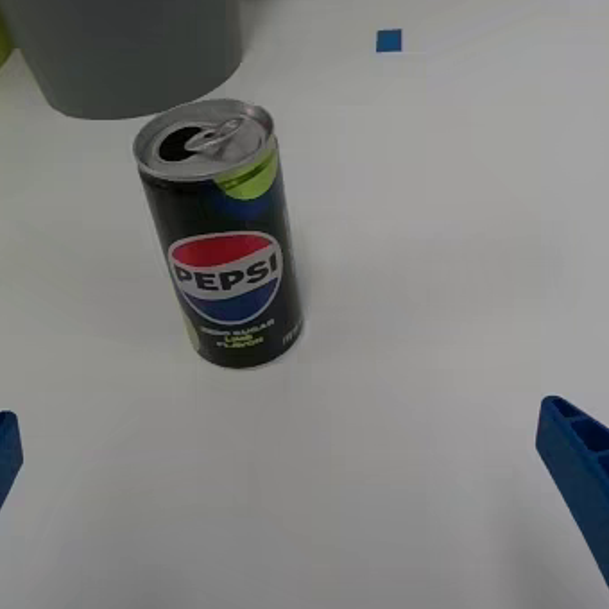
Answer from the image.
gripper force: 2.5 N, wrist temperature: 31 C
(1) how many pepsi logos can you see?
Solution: just one
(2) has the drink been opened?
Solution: yes, its top is open.
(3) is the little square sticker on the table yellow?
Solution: no, it's blue
(4) Before I go further, how long is the black can at (224,233)? Tell me briefly.
Solution: 4.4 inches, roughly.
(5) Determine whether the black can at (224,233) is narrower than 1 inch.
Solution: No.
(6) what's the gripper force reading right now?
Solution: 2.5 N
